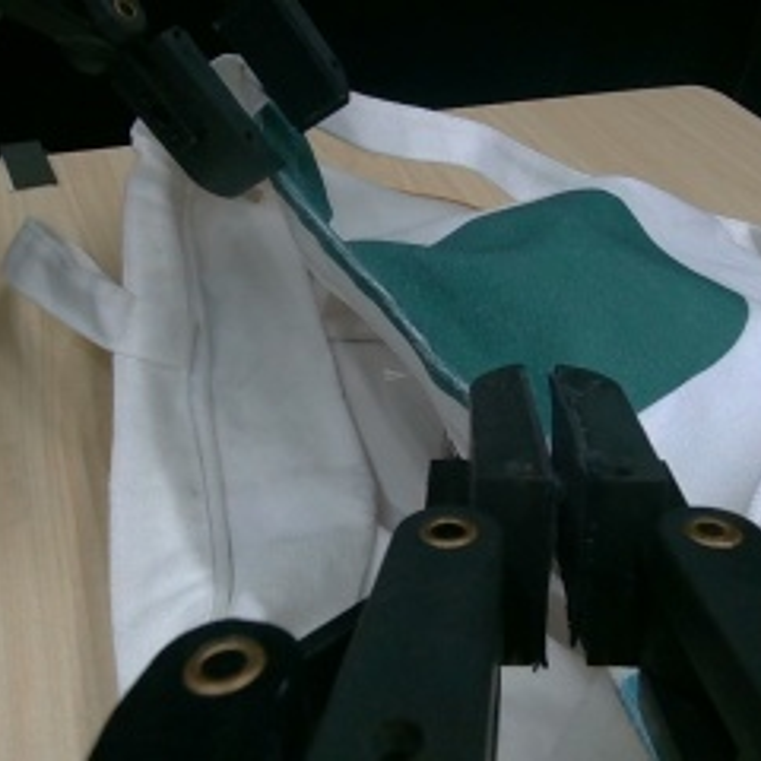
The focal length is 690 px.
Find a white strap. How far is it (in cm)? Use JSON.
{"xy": [52, 271], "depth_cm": 26.8}
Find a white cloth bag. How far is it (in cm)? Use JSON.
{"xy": [274, 328], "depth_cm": 28.4}
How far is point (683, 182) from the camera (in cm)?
48.1
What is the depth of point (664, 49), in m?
1.15
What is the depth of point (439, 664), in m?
0.05
